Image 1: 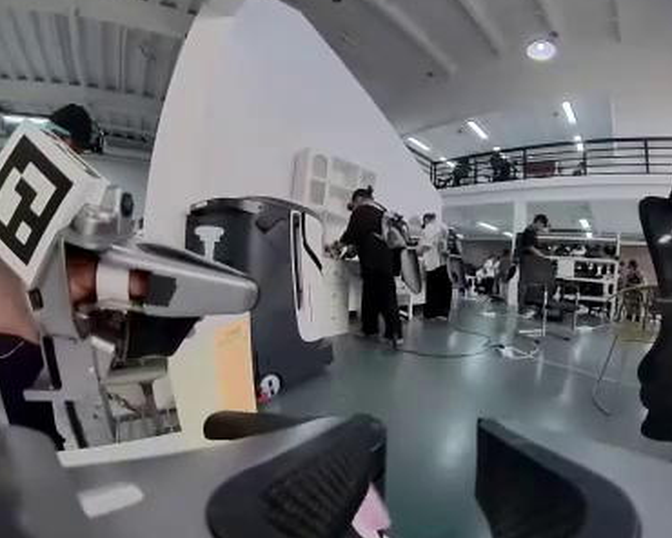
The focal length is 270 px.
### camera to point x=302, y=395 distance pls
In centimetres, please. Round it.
Looks like 145 cm.

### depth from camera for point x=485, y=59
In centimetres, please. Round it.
The camera is 482 cm from point x=485, y=59.

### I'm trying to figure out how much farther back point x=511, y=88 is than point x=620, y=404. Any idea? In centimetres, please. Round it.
It's 372 cm farther away.

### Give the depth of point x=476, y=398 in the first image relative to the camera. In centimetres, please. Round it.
Approximately 129 cm.

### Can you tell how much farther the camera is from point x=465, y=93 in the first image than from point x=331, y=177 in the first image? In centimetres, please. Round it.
Around 253 cm, I think.

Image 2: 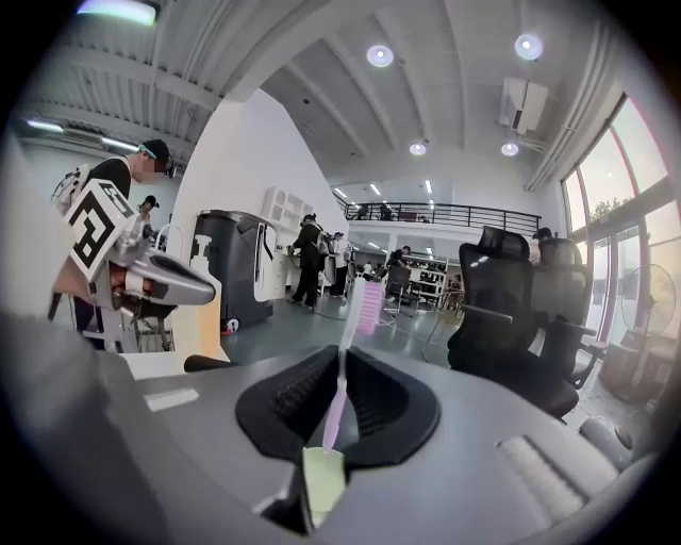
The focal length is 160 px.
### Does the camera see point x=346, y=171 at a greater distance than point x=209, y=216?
Yes

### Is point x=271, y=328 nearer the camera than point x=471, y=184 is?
Yes

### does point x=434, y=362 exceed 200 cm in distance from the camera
No

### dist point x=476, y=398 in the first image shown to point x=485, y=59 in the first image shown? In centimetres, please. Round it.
708 cm

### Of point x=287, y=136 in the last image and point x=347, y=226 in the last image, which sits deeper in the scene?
The more distant is point x=347, y=226 in the last image.

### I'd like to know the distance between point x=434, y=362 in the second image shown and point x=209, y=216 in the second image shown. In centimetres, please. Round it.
approx 249 cm

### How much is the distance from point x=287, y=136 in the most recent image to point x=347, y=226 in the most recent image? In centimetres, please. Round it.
It comes to 290 cm.

